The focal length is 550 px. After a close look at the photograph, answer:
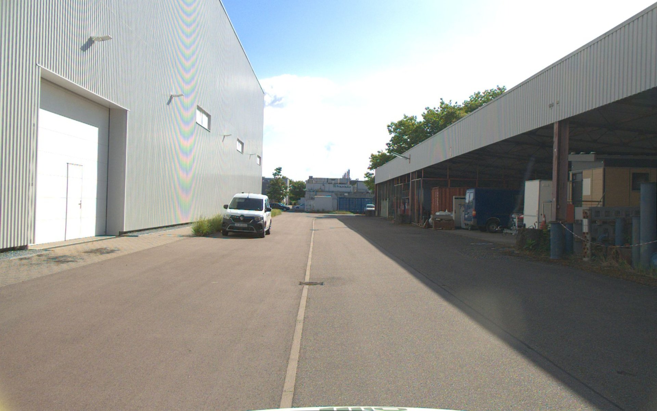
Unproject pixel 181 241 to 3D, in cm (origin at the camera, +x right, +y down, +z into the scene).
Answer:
(-538, 133, 1946)

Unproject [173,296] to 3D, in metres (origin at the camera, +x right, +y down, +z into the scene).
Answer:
(-2.57, 1.44, 8.85)

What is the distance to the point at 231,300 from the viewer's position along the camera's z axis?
876 cm

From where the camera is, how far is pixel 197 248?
17.4 meters

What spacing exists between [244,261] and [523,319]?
8777mm

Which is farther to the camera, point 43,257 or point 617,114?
point 617,114

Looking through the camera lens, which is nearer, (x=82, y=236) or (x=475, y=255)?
(x=475, y=255)

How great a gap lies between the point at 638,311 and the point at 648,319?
1.69ft

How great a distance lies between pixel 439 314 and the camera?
776cm

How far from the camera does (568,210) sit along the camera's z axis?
16.9 m

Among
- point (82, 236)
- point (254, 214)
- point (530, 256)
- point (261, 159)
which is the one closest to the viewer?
point (530, 256)

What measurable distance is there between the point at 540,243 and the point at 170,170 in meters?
17.2

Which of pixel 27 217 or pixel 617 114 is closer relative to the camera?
pixel 27 217

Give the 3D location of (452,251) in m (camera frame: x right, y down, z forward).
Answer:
(3.82, 1.53, 17.86)

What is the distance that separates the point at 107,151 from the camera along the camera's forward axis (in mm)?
20017

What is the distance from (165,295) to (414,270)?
237 inches

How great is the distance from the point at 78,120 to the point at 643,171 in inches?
719

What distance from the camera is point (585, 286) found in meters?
10.2

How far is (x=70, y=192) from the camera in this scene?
56.1 feet

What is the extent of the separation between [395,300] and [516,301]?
6.25 ft

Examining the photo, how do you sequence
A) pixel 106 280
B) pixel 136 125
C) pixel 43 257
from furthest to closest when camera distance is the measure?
1. pixel 136 125
2. pixel 43 257
3. pixel 106 280

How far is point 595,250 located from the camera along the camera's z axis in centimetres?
1421

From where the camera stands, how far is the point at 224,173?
41596 mm
